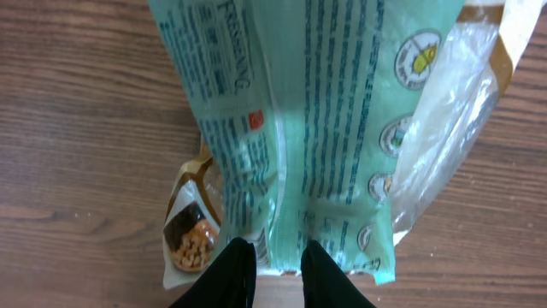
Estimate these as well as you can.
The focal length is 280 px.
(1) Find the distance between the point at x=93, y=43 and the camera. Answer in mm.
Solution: It's 127mm away.
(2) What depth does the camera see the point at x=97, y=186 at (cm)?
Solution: The depth is 18cm.
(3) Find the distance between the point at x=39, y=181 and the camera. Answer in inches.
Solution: About 7in.
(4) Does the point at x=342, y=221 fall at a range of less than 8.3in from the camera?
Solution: Yes.
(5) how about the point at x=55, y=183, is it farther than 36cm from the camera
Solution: No.
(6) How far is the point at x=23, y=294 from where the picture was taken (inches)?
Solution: 11in.
